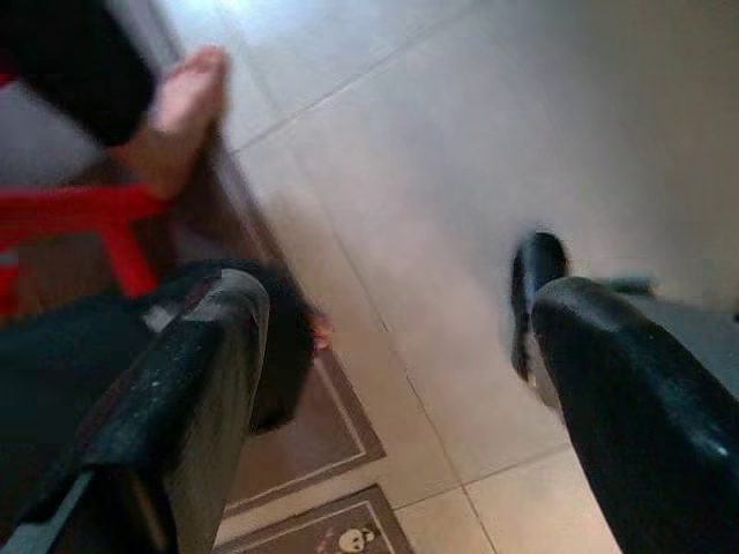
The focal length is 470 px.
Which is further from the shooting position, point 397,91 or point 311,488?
point 311,488

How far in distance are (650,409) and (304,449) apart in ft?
2.32

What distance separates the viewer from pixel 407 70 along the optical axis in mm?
588

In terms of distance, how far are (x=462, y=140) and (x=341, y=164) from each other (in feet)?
0.52

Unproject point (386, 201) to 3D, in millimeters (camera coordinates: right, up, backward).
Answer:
(19, 96, -616)

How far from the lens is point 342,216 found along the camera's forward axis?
2.066 ft

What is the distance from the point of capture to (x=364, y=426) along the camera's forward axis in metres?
0.69

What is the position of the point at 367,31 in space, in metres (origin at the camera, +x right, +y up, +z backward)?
(-0.005, 0.310, -0.594)

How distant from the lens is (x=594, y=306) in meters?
0.08

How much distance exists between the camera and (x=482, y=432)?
2.163ft

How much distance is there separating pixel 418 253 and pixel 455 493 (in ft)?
1.19

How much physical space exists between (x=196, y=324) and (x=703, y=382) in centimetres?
7.3

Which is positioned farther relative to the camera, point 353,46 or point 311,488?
point 311,488

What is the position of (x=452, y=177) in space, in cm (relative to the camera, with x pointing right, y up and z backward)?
(10.2, 12.4, -59.6)

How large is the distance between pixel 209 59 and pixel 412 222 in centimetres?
31.2

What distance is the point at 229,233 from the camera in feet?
2.06

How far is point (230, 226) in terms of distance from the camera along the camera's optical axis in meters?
0.63

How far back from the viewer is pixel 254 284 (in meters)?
0.10

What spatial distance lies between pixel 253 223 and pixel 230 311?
1.946 ft

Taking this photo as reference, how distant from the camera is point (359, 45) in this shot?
23.55 inches
